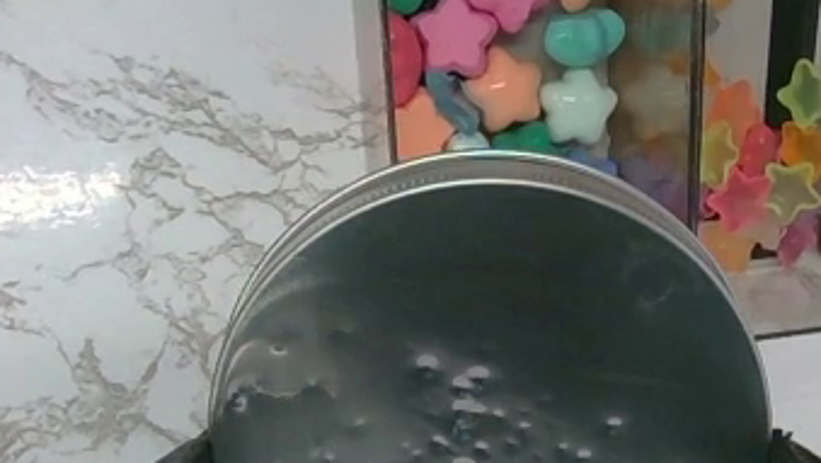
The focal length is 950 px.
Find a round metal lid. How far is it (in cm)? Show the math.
Position in the image: (492, 391)
Edges: (211, 416), (766, 416)
Apparent size = 766 - 211 = 555 px
Physical size ≈ 7.9 cm
Distance = focal length × physical size / apparent size = 950 × 7.9 / 555 = 13.5 cm
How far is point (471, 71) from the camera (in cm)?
26.6
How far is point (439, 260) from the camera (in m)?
0.124
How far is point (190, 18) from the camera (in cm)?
25.8
